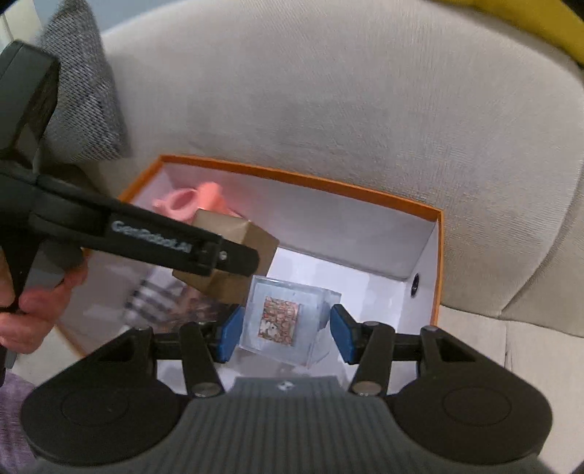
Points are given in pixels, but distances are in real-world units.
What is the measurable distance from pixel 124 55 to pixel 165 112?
0.118 m

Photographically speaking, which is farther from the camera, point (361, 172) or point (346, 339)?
point (361, 172)

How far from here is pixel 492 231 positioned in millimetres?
184

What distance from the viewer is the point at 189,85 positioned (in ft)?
0.738

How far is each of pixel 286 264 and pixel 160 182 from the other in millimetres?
178

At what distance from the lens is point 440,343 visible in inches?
3.02

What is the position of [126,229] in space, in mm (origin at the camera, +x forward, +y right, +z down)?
(92, -68, -8)

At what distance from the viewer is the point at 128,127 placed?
0.942ft

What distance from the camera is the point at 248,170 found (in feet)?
0.789

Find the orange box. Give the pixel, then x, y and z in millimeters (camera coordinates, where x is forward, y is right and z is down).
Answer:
[329,184], at (217, 26, -53)

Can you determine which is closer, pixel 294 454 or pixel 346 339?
pixel 294 454

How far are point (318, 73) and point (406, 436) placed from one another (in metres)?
0.222

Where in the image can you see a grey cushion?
(84, 91)

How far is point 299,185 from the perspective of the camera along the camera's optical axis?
23.1 cm

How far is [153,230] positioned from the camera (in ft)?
0.336

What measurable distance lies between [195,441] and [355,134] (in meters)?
0.209

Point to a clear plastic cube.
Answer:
[285, 319]

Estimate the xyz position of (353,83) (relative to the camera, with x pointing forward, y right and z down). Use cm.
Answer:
(17.4, 4.2, -12.5)

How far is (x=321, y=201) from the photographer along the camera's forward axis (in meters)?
0.236

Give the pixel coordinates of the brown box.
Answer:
(237, 237)

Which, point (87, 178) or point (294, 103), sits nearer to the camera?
point (294, 103)
